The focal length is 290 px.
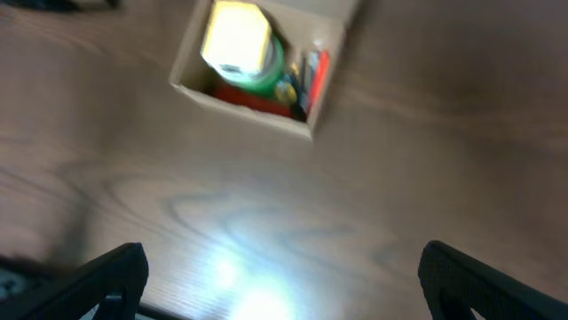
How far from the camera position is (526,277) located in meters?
0.39

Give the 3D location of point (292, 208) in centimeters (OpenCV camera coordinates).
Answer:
(1.7, 7.5, 43.7)

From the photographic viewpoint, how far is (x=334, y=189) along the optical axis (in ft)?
1.42

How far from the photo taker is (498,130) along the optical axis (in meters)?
0.41

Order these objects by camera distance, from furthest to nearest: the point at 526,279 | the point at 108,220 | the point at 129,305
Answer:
the point at 108,220 → the point at 526,279 → the point at 129,305

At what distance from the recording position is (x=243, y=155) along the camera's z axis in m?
0.45

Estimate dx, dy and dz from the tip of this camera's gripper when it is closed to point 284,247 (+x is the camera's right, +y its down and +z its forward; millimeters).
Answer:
(5, 99, 338)

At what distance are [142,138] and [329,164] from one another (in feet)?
1.01

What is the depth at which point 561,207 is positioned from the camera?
1.290 ft

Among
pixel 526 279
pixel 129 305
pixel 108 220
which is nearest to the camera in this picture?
pixel 129 305

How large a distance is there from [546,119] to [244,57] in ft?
1.41

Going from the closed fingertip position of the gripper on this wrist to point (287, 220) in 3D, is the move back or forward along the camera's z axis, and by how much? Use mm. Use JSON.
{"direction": "forward", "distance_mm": 341}

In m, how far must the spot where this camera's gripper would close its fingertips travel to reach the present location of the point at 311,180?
0.35

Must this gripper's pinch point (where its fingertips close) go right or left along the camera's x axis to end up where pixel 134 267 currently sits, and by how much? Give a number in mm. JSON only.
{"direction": "left", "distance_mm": 45}

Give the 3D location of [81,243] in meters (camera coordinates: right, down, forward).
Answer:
(-0.333, 0.140, 0.474)

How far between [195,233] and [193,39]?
284 mm

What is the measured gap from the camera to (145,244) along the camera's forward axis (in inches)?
18.11

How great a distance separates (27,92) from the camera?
1.674 feet

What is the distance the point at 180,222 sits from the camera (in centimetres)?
45.6

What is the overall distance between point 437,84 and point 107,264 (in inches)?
18.51

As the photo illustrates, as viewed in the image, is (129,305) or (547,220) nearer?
(129,305)

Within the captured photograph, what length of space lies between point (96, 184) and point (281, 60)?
1.204ft

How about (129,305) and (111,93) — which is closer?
(129,305)

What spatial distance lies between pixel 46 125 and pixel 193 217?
31.4 centimetres

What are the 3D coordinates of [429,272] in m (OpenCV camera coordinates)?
(0.046, 0.035, 0.089)

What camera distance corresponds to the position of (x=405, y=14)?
1.453 ft
